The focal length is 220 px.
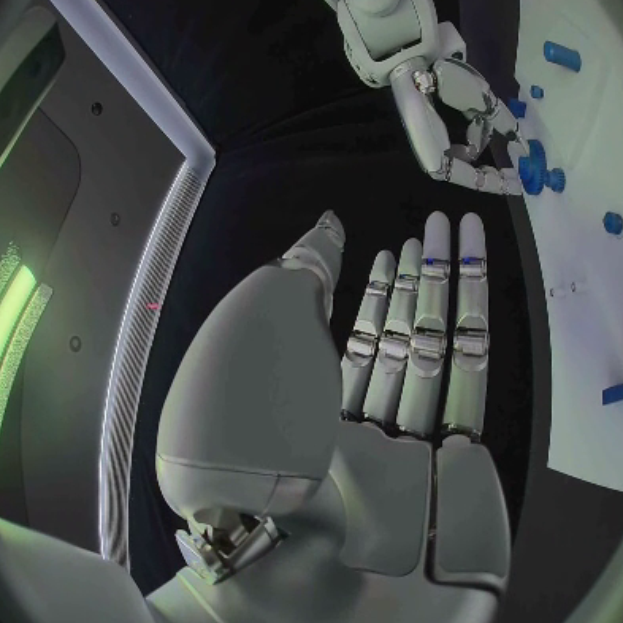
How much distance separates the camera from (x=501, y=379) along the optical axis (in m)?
0.38

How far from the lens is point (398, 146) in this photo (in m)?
0.63

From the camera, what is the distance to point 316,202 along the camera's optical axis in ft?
2.47

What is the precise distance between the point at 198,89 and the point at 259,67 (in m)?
0.54

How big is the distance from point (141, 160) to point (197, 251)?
0.69 meters

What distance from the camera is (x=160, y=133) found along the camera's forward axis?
1.07m

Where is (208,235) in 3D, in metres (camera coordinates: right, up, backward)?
(-0.576, 0.332, -1.092)

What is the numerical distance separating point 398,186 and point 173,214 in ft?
4.40

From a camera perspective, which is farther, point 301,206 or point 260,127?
point 260,127

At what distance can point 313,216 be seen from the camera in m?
0.75

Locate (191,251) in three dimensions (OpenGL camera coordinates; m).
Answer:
(-0.724, 0.280, -1.157)

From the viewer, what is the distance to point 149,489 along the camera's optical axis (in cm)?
82.8

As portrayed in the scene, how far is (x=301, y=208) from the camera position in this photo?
78.1 cm

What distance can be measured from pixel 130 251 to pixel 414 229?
1499mm

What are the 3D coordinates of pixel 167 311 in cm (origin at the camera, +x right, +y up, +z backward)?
(-88.2, -1.2, -115.3)

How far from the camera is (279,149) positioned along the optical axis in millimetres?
959

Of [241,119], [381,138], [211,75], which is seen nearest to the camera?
[381,138]

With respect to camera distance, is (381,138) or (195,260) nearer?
(381,138)

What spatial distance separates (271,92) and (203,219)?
0.71 metres

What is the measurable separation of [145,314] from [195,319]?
1.697 feet

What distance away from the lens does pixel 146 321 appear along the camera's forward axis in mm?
1139

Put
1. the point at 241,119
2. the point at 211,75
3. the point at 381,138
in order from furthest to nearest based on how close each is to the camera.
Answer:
the point at 241,119 → the point at 211,75 → the point at 381,138

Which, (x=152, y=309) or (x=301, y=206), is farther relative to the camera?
(x=152, y=309)
